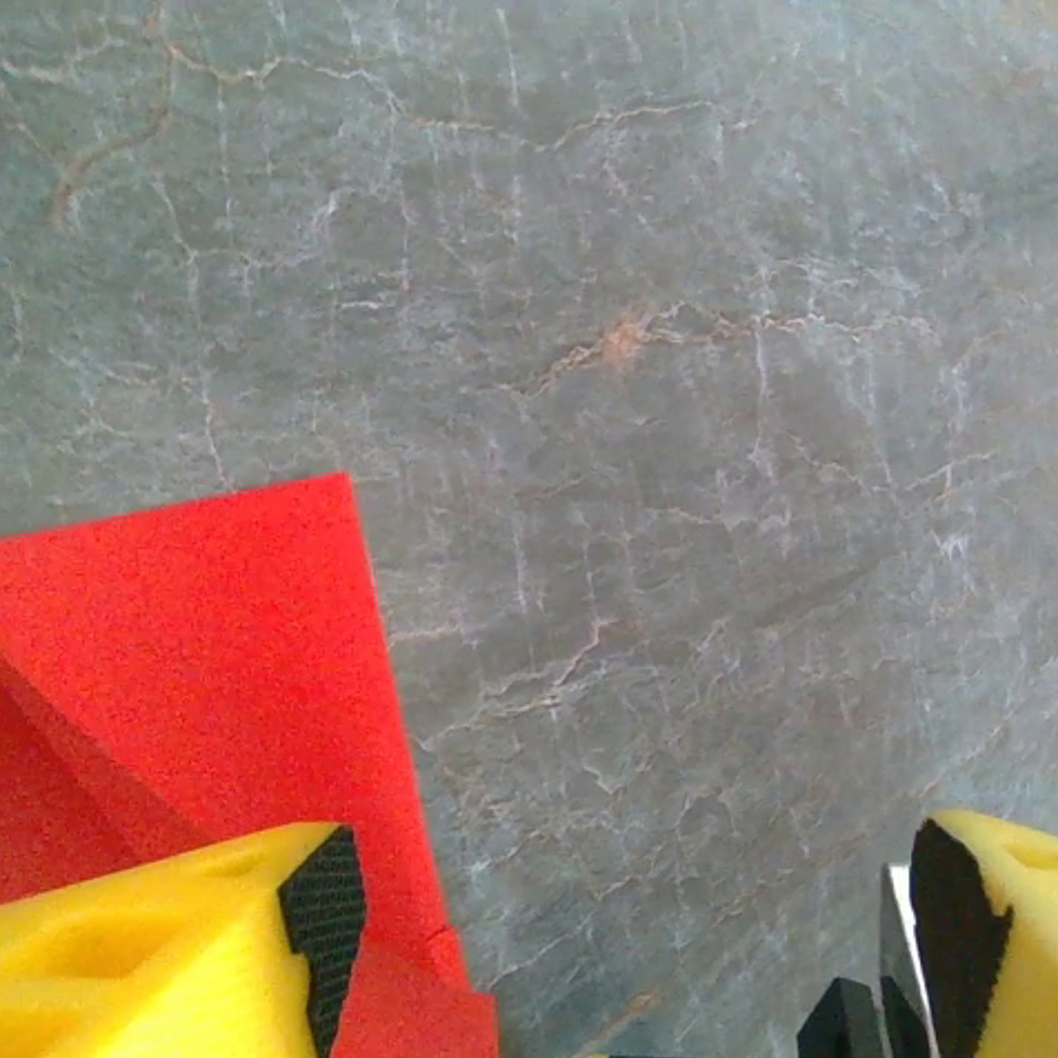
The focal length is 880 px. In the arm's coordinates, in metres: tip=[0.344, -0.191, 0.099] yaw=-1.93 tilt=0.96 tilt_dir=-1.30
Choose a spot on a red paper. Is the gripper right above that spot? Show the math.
Red paper: at (161, 667)
Where the gripper would land: (258, 758)
Offset right in the image ≈ -0.016 m
Offset up in the image ≈ 0.017 m
Image right, in the arm's axes = (cos(yaw), sin(yaw)) = (cos(-1.93), sin(-1.93)) = (-0.352, -0.936)
Image up, in the arm's axes = (-sin(yaw), cos(yaw)) = (0.936, -0.352)
Move = offset right × image right + offset up × image up = -0.016 × (-0.352, -0.936) + 0.017 × (0.936, -0.352) = (0.022, 0.009) m
New position = tip + move = (0.344, -0.191) + (0.022, 0.009) = (0.366, -0.182) m
Distance to move = √(0.022² + 0.009²) = 0.024 m
Lined up (within 0.02 m)? 0.024 ≥ 0.02, so no
